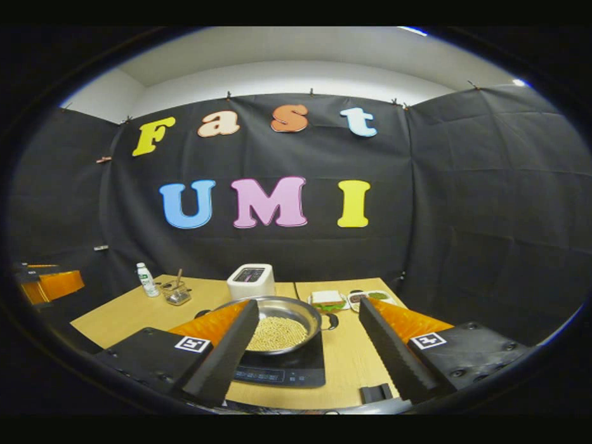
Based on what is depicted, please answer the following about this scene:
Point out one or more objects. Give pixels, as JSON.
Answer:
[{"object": "black induction cooktop", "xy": [280, 372]}, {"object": "sandwich plate", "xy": [328, 300]}, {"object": "steel pot", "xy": [287, 311]}]

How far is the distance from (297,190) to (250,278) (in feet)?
1.61

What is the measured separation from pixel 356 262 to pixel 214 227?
744mm

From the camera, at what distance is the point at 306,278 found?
929mm

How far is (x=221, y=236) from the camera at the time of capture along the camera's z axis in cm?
89.6

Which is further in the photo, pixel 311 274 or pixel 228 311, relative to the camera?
pixel 311 274

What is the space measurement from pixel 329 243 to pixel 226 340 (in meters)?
0.86

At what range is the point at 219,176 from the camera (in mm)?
873

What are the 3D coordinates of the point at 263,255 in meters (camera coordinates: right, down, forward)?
(-0.157, 0.180, 0.909)

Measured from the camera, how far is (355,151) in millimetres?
874

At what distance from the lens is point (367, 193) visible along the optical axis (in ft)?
2.94

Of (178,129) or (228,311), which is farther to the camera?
(178,129)

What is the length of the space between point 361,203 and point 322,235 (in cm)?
26.6

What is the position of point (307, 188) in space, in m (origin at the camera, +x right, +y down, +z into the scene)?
(0.052, -0.176, 0.884)

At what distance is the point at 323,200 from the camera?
89.3 cm

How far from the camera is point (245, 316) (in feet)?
0.35

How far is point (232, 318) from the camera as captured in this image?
0.338ft
